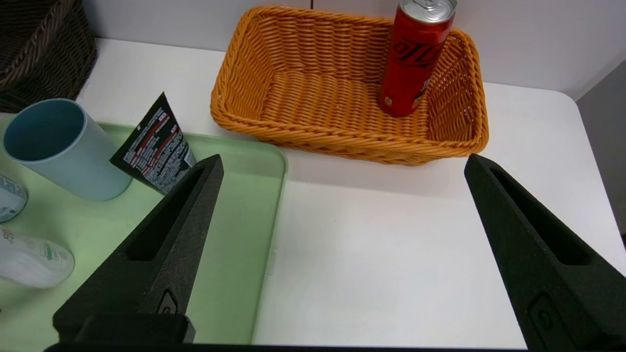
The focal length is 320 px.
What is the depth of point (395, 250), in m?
0.36
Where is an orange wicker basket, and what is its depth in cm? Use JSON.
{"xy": [294, 97], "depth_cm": 44.1}
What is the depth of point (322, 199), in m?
0.38
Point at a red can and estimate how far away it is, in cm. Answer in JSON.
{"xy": [424, 16], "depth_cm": 30.2}
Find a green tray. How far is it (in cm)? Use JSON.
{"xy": [88, 225], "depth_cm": 35.7}
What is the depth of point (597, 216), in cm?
38.6
